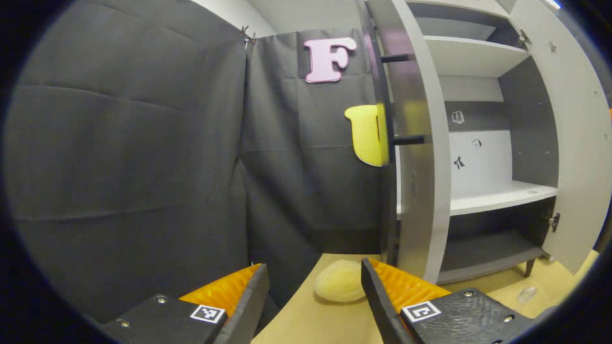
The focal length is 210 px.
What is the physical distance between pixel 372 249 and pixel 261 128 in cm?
81.8

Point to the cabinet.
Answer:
(476, 57)

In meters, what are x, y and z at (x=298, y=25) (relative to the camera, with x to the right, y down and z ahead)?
(-0.123, -2.356, 2.278)

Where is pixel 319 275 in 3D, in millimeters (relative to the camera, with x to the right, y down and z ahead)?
(37, 352, 557)

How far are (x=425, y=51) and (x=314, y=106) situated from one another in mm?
828

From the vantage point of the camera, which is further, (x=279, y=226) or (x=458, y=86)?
(x=279, y=226)

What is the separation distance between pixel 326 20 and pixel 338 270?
3111mm

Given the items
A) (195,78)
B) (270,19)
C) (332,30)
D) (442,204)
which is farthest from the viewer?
(270,19)

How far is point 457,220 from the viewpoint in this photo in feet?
1.82

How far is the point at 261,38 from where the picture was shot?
1041 mm

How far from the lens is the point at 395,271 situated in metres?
0.11

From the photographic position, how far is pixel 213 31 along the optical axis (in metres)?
0.80

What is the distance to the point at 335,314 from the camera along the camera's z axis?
443mm

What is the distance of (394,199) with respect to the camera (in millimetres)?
379

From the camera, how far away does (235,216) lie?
87.3 cm

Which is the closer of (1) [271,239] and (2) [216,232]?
(2) [216,232]

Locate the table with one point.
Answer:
[320,339]

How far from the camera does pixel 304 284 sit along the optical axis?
2.041 ft

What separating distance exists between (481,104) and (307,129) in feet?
2.43

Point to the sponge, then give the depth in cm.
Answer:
(340,280), 50.5 cm
